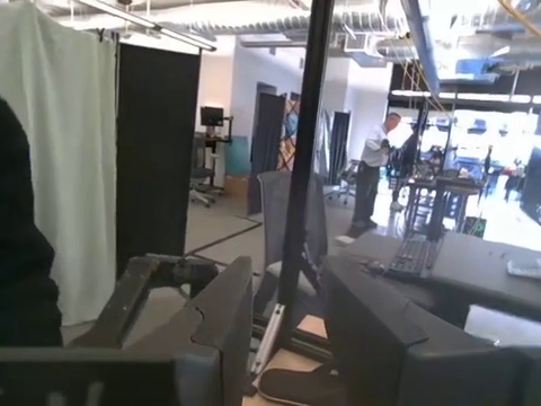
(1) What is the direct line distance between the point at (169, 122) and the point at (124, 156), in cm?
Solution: 37.7 cm
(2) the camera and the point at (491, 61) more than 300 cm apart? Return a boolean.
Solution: true
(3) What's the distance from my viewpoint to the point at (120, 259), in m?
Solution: 2.449 m
